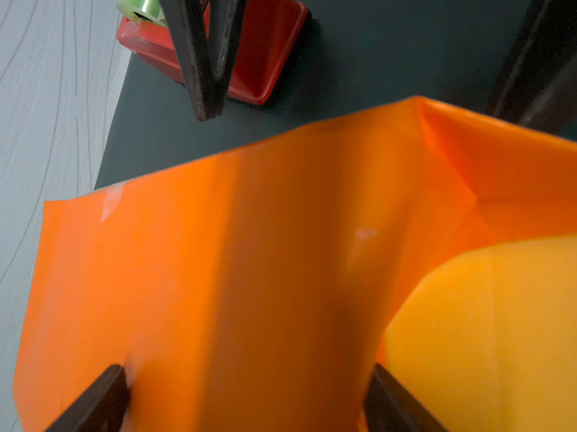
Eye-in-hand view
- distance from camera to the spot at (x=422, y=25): 14.1cm
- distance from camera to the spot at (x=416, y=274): 10.3cm
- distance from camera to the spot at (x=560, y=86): 7.7cm
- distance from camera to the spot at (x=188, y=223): 9.2cm
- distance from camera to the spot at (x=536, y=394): 9.1cm
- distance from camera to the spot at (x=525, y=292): 9.7cm
